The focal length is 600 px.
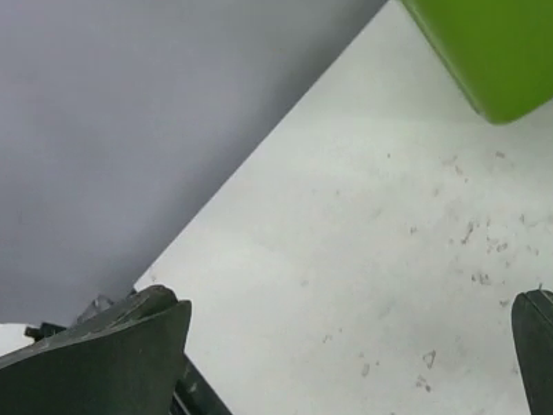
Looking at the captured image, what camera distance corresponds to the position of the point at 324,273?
1.978 ft

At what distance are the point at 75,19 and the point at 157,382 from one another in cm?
71.4

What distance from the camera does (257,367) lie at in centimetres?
58.0

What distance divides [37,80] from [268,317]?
1.332 ft

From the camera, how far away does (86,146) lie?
0.806 metres

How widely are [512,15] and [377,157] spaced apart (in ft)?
0.740

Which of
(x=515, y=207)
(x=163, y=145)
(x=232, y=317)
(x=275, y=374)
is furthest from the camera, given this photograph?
(x=163, y=145)

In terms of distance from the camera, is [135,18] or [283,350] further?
[135,18]

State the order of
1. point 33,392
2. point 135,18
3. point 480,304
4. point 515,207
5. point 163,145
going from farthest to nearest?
1. point 163,145
2. point 135,18
3. point 515,207
4. point 480,304
5. point 33,392

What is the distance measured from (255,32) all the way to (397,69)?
224 millimetres

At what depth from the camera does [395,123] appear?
693mm

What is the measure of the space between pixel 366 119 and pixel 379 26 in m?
0.207

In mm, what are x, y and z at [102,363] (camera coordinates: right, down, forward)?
(-29, 26, 104)

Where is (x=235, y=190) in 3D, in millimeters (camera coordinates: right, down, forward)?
(-53, -22, 831)

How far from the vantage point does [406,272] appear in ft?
1.747

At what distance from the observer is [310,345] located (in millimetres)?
552

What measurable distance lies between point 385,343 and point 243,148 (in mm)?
482

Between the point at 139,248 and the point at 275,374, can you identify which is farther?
the point at 139,248

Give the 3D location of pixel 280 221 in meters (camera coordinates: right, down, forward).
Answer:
(0.007, 0.017, 0.715)

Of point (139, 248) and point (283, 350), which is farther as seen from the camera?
point (139, 248)

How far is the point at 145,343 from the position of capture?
125mm

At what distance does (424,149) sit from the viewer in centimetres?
62.5

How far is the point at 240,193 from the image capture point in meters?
0.816
